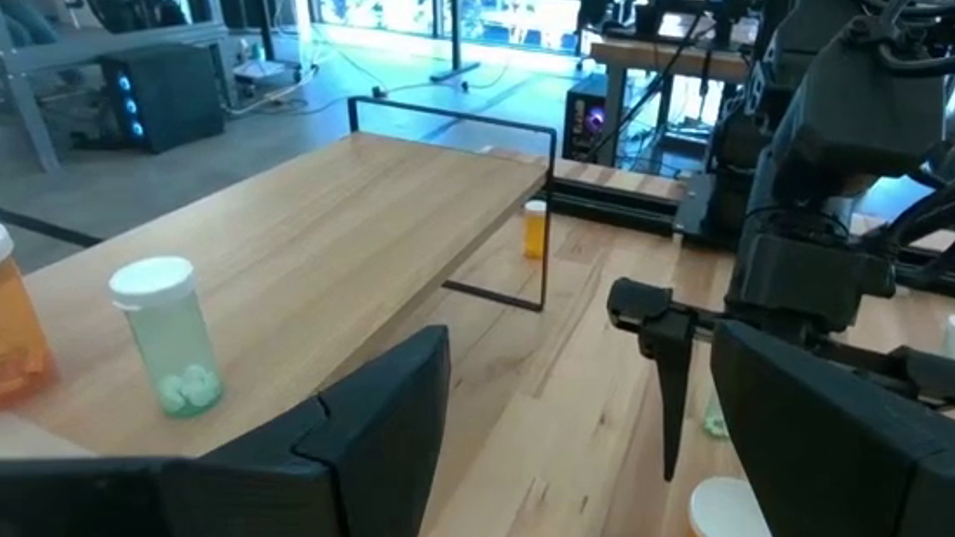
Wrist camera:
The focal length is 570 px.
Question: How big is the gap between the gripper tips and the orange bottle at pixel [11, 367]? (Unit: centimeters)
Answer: 24.9 cm.

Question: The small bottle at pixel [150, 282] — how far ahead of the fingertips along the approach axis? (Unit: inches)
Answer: 3.7 in.

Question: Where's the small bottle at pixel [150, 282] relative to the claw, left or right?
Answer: Left.

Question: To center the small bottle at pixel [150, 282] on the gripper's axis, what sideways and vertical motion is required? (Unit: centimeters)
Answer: 15.2 cm to the left / 2.7 cm down.

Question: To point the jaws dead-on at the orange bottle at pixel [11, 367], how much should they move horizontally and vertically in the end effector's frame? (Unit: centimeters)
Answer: 21.9 cm to the left / 6.6 cm down.

